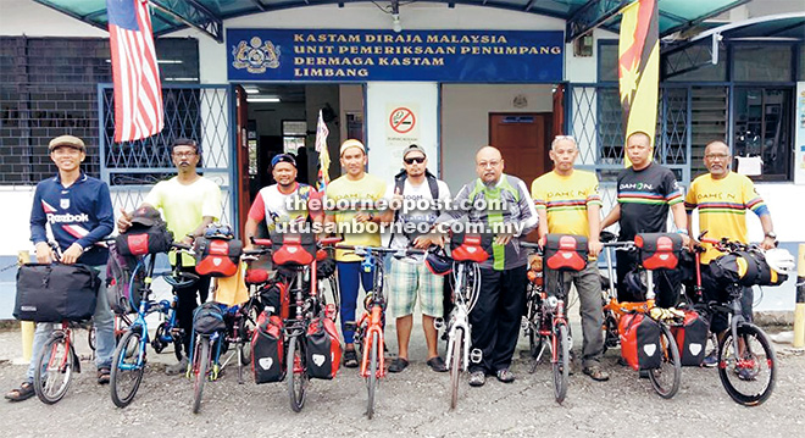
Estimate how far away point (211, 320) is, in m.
3.816
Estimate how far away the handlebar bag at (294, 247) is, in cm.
376.6
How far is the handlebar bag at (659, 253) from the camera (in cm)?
393.4
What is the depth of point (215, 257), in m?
3.910
